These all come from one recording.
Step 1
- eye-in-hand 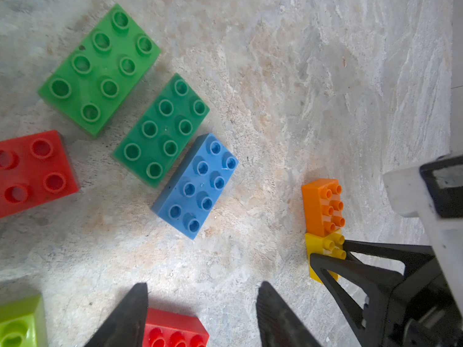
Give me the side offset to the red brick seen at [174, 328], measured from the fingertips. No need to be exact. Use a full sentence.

The lateral offset of the red brick seen at [174, 328] from the gripper fingertips is 2 cm to the left.

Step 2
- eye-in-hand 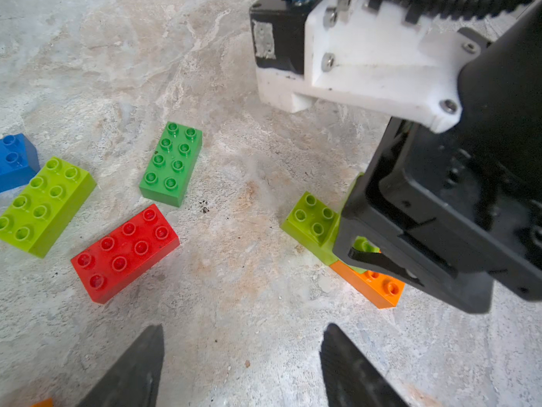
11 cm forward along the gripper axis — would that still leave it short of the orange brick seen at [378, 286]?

Nope

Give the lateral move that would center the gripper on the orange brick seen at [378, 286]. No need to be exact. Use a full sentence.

The arm's lateral step to align the jaws with the orange brick seen at [378, 286] is 9 cm to the right.

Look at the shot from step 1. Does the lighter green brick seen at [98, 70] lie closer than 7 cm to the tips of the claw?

Nope

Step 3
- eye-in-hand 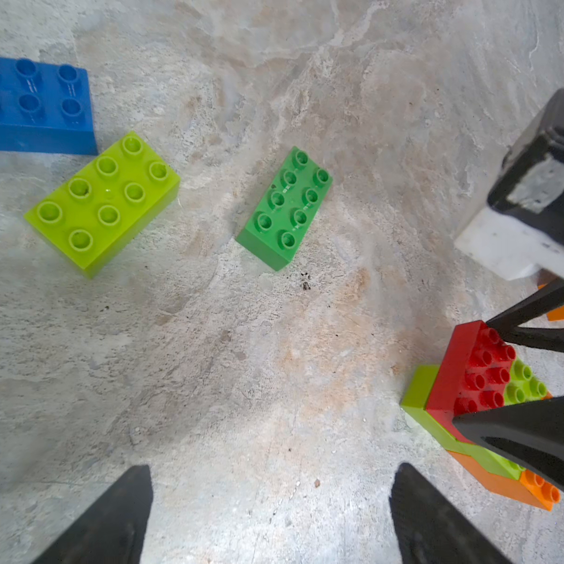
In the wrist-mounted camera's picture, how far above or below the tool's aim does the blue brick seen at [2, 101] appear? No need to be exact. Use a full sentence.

The tool-frame vertical offset from the gripper line to the blue brick seen at [2, 101] comes out to 10 cm up.

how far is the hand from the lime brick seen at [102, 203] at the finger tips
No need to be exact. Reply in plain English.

Straight-line range from the fingertips to the lime brick seen at [102, 203]: 13 cm.

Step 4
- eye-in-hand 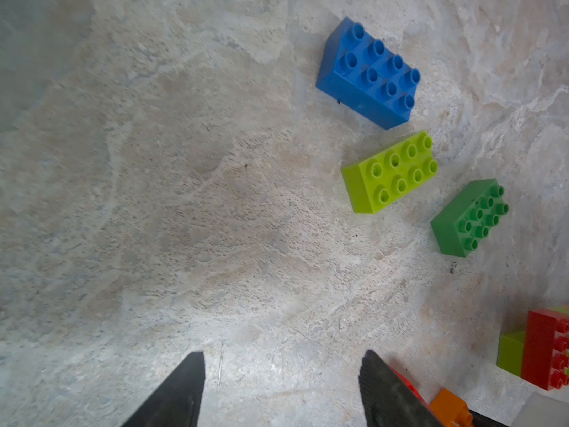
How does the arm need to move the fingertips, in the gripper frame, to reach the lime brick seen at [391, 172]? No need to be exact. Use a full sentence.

From the current fingertip position, the lime brick seen at [391, 172] is reached by moving 7 cm to the right, 5 cm up and 9 cm forward.

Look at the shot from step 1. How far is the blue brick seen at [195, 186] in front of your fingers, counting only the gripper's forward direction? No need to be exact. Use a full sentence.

The blue brick seen at [195, 186] lies ahead of the gripper tips, along the gripper axis, by 5 cm.

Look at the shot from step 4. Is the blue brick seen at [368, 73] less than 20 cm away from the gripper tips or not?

Yep

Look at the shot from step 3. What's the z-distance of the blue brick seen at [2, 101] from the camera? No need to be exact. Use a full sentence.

From the look of it, the blue brick seen at [2, 101] is 13 cm from the camera.

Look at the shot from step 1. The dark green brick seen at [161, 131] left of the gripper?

Yep

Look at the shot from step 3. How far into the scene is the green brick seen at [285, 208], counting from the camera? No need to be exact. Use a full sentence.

The green brick seen at [285, 208] sits 18 cm from the camera.

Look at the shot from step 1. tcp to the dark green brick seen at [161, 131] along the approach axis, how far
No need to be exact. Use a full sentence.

Depth-wise, along the approach, the dark green brick seen at [161, 131] lies in front of the fingers by 6 cm.

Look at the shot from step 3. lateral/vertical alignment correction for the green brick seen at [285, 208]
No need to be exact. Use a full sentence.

For the TCP to aim directly at the green brick seen at [285, 208], the required in-plane correction is 1 cm to the right and 5 cm up.

